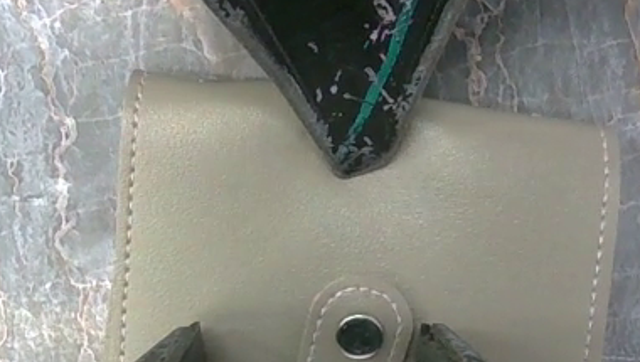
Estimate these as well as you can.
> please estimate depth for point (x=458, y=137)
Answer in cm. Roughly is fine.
Maybe 16 centimetres.
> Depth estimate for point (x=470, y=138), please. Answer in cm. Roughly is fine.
Depth: 16 centimetres.
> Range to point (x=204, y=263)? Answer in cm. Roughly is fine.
It's roughly 15 centimetres from the lens.
